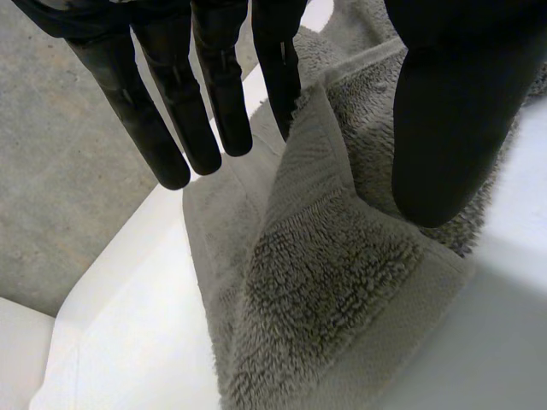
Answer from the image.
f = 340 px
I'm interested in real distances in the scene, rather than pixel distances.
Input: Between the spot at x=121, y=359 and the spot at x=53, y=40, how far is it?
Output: It's about 37.7cm.
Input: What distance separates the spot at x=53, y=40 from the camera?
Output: About 40.1cm.
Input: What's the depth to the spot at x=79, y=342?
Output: Roughly 35.7cm.
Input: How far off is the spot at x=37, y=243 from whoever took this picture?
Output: Looks like 45.1cm.
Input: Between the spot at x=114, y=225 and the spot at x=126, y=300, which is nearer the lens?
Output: The nearer one is the spot at x=126, y=300.
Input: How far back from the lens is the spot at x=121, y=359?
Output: 28.6cm.
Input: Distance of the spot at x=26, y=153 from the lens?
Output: I'd estimate 41.9cm.
